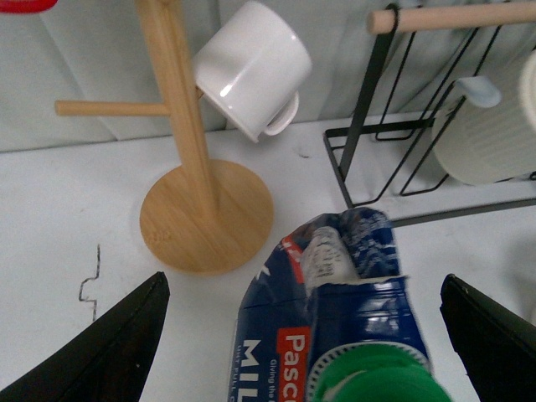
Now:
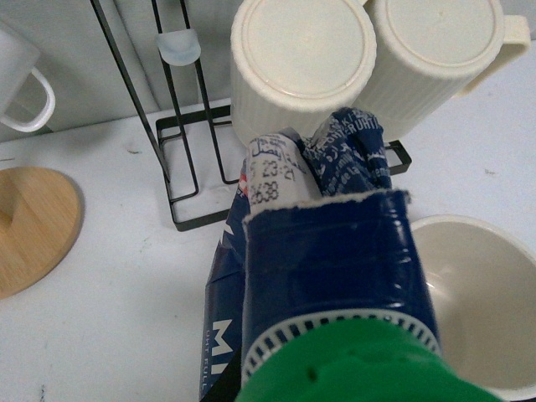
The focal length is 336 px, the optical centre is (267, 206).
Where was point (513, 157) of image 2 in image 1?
out of view
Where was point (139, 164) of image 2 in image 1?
[311, 168]
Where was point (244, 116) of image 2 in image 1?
[483, 147]
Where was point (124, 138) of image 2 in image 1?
[293, 142]
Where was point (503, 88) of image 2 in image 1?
out of view
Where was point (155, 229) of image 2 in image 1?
hidden
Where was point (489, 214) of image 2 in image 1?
out of view
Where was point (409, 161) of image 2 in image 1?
out of view
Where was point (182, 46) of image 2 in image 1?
[483, 92]
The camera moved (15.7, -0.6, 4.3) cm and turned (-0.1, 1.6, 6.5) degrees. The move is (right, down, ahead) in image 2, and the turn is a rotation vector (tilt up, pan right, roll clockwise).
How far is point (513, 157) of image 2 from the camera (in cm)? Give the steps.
Match in image 1: out of view, so can't triangulate
Depth ≈ 34.1 cm
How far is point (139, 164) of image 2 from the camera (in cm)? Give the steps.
Match in image 1: (311, 168)
Lens distortion: small
Corrected for the turn = (311, 168) rotated by (0.1, -1.6, -6.5) degrees = (297, 163)
Parallax in x = 297 − 139 = 158 px
Pixels from centre = 297 − 267 = 30 px
Depth = (focal length × move right − pixels from centre × move ahead) ÷ parallax = (336 × 15.7 − 30 × 4.3) ÷ 158 = (5275.2 − 129) ÷ 158 = 5146.2 ÷ 158 = 32.6 cm
